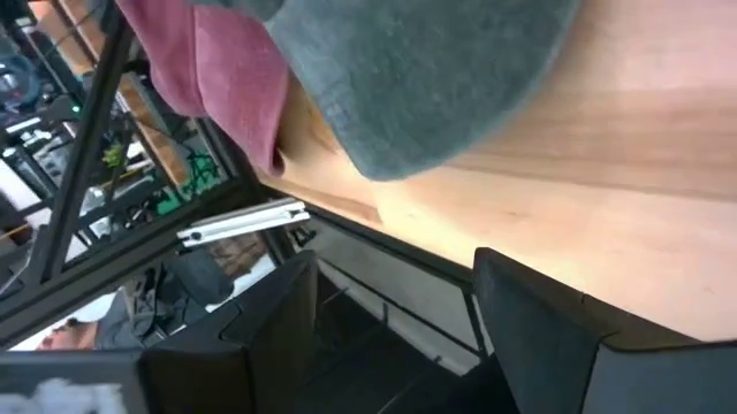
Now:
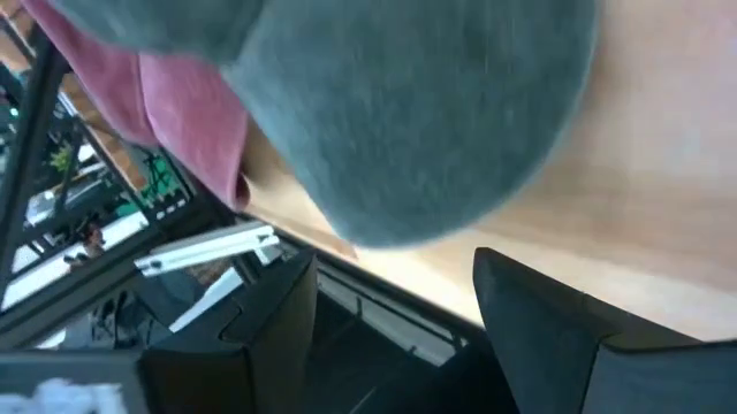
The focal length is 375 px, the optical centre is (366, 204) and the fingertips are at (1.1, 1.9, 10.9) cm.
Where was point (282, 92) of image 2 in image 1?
[320, 30]
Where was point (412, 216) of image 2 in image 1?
[426, 138]
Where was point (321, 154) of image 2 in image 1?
[350, 84]
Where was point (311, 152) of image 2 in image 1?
[342, 84]
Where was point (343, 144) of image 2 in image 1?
[369, 71]
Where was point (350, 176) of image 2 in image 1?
[374, 103]
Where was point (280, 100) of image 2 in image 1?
[318, 39]
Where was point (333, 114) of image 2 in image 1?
[361, 43]
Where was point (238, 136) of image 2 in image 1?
[278, 99]
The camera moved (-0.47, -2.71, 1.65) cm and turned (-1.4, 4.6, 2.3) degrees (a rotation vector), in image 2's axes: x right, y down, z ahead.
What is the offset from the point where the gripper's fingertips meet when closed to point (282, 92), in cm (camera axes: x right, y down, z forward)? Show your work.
In image 1: (320, 30)
Lens distortion: small
With the camera's turn undone = (320, 30) rotated by (1.4, -4.6, -2.3) degrees = (281, 19)
Parallax in y = 19 - 92 = -73 px
Pixels from centre = 19 - 204 = -185 px
Depth = (focal length × move down - pixels from centre × move ahead) / parallax = (375 × (-2.71) - (-185) × 1.65) / (-73) = (-1016.25 - (-305.25)) / (-73) = -711 / (-73) = 9.7 cm
Right of the camera = (x - centre x) × depth / focal length = (282 - 366) × 9.7 / 375 = -2.2 cm
Down from the camera = (y - centre y) × depth / focal length = (92 - 204) × 9.7 / 375 = -2.9 cm
From the fingertips = (right, down, depth) - fingertips = (-2.2, -2.9, 9.7) - (1.1, 1.9, 10.9) = (-3.3, -4.8, -1.2) cm
Between the fingers? no
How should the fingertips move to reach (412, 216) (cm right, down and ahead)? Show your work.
In image 1: (426, 138)
Lens distortion: small
With the camera's turn undone = (426, 138) rotated by (1.4, -4.6, -2.3) degrees = (393, 127)
Parallax in y = 127 - 216 = -89 px
Pixels from centre = 127 - 204 = -77 px
Depth = (focal length × move down - pixels from centre × move ahead) / parallax = (375 × (-2.71) - (-77) × 1.65) / (-89) = (-1016.25 - (-127.05)) / (-89) = -889.2 / (-89) = 10.0 cm
Right of the camera = (x - centre x) × depth / focal length = (412 - 366) × 10.0 / 375 = 1.2 cm
Down from the camera = (y - centre y) × depth / focal length = (216 - 204) × 10.0 / 375 = 0.3 cm
From the fingertips = (right, down, depth) - fingertips = (1.2, 0.3, 10.0) - (1.1, 1.9, 10.9) = (0.1, -1.6, -0.9) cm
Between the fingers? maybe
